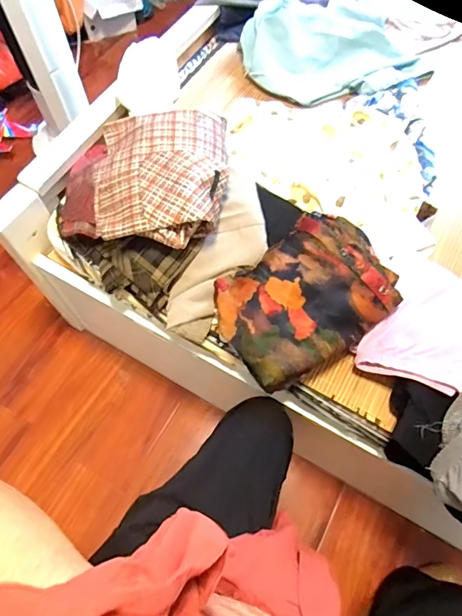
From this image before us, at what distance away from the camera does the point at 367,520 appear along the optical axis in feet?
3.179

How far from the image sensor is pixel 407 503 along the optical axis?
1.005 metres

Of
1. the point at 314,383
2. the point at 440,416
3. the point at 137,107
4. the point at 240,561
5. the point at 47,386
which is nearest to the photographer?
the point at 240,561

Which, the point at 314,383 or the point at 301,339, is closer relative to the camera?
the point at 301,339

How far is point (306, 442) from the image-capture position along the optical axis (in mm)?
1207

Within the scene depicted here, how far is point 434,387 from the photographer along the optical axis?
0.612m

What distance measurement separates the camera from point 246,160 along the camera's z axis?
88.0cm

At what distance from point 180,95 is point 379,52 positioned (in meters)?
0.494

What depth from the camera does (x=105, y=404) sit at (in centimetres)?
109.6

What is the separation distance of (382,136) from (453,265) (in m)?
0.313

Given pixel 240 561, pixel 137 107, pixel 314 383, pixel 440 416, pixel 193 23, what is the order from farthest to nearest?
1. pixel 193 23
2. pixel 137 107
3. pixel 314 383
4. pixel 440 416
5. pixel 240 561

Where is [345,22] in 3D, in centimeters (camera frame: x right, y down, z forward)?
(27.0, -67.7, 99.4)

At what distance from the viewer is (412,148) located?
883mm

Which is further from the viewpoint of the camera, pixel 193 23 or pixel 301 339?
pixel 193 23

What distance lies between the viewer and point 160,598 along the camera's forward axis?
0.612 ft

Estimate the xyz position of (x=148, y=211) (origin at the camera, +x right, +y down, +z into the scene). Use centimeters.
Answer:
(-13.3, -15.5, 68.5)

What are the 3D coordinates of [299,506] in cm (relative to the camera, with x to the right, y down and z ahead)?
(16.0, 46.3, 100.6)

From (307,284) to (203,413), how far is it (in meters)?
0.559

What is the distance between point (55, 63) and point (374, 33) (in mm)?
845

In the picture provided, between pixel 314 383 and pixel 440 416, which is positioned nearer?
pixel 440 416

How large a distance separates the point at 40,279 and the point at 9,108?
0.918 metres

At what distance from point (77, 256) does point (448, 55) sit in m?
1.040

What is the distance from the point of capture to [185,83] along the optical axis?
0.995 metres
